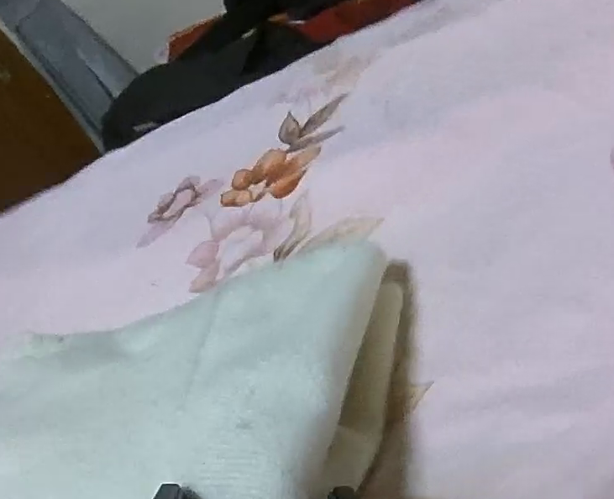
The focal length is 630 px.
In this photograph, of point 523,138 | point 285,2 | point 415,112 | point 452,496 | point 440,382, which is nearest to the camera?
point 452,496

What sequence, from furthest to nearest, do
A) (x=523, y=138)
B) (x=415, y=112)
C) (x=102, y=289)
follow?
1. (x=102, y=289)
2. (x=415, y=112)
3. (x=523, y=138)

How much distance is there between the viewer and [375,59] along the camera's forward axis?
380 mm

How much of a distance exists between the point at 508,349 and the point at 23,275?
36.6cm

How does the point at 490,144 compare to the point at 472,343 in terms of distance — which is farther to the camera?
the point at 490,144

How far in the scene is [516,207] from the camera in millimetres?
230

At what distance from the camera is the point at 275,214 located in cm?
30.5

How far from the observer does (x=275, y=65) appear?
3.334 ft

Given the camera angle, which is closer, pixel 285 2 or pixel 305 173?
pixel 305 173

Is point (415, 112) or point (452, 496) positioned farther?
point (415, 112)

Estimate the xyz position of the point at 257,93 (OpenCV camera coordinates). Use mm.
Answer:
(-34, -111, 435)

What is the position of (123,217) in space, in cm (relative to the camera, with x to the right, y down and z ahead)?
(-12.0, -2.3, 40.2)

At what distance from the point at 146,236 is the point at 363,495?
0.231 m

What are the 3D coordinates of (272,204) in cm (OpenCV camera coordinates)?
(-1.7, -2.2, 31.2)

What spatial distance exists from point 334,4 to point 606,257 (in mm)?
1034

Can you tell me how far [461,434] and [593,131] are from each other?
0.142m

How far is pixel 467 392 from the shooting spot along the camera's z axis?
7.22 inches

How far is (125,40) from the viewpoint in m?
1.807

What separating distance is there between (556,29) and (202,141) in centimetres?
23.9

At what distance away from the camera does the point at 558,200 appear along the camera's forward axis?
0.725 ft

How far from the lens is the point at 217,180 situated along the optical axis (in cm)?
36.5

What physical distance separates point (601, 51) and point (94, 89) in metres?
1.708

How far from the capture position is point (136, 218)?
0.388 meters
